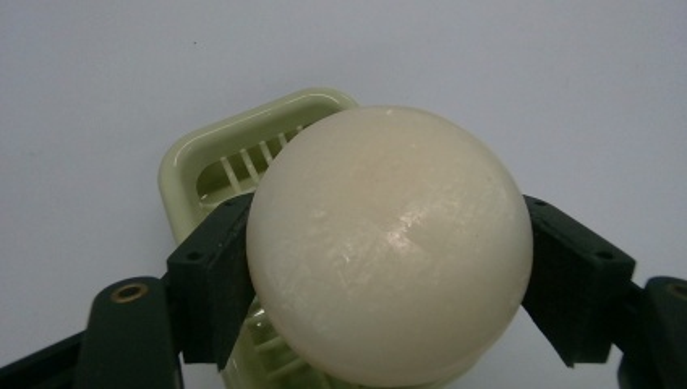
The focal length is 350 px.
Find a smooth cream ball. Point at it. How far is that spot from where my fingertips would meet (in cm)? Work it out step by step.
Where the fingertips would meet: at (373, 218), depth ≈ 11.4 cm
Smooth cream ball: at (389, 230), depth ≈ 6.7 cm
Ahead = object depth − fingertip depth = 6.7 − 11.4 = -4.7 cm
Right of the fingertips ≈ -0.1 cm
Down from the fingertips ≈ -0.1 cm
Total distance = √(ahead² + right² + down²) = √((-4.7)² + (-0.1)² + (-0.1)²) = 4.7 cm
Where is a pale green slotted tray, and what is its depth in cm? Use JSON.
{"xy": [216, 162], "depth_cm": 14.5}
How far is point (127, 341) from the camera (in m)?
0.053
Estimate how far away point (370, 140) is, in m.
0.076
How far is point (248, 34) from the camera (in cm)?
20.4
